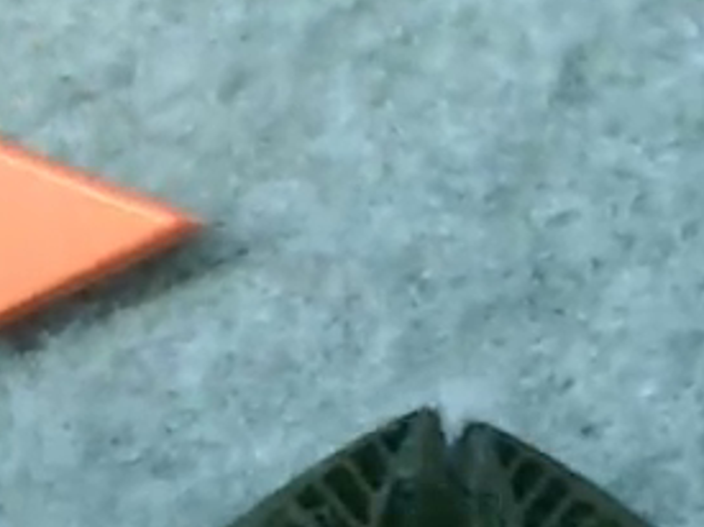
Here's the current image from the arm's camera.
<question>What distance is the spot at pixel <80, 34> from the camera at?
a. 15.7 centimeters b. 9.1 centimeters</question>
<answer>a</answer>
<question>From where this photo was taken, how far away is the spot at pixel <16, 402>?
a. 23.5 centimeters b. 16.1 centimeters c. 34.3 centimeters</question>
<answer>b</answer>
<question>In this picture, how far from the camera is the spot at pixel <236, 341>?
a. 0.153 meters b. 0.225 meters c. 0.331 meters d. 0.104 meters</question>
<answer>a</answer>
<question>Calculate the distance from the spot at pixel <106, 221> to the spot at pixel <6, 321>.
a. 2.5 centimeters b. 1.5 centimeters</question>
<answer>a</answer>
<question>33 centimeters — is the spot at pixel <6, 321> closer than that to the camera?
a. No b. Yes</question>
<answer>b</answer>
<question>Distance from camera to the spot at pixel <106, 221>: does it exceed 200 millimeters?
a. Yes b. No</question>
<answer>b</answer>
